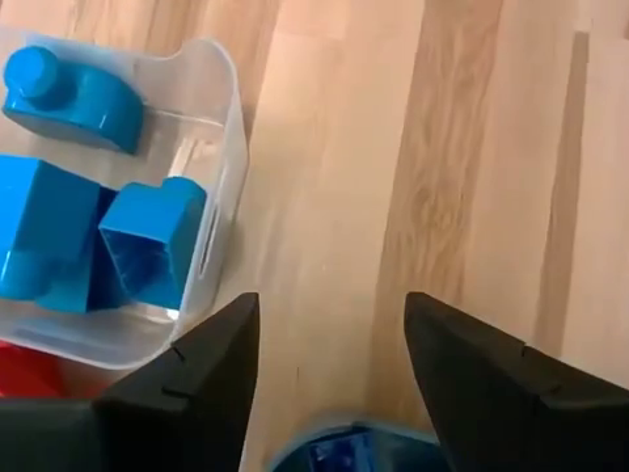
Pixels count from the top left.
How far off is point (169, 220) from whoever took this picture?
181 millimeters
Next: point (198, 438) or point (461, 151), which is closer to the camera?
point (198, 438)
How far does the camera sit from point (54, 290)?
189 millimeters
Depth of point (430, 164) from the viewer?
249 millimeters
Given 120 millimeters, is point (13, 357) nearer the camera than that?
no
